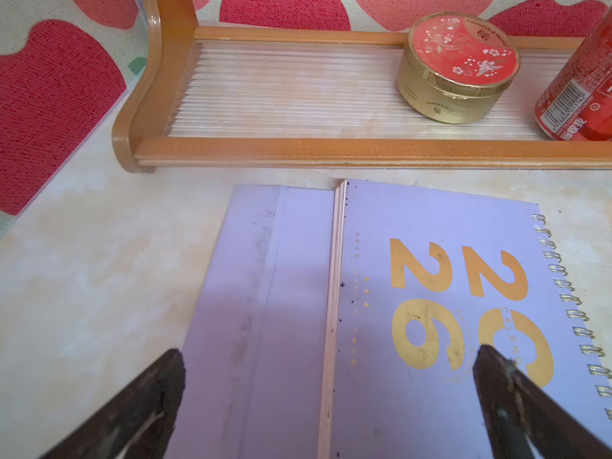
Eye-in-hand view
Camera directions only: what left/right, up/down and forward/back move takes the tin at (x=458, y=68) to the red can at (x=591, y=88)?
right 8.4 cm, down 2.5 cm and back 2.8 cm

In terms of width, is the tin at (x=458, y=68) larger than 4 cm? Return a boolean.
true

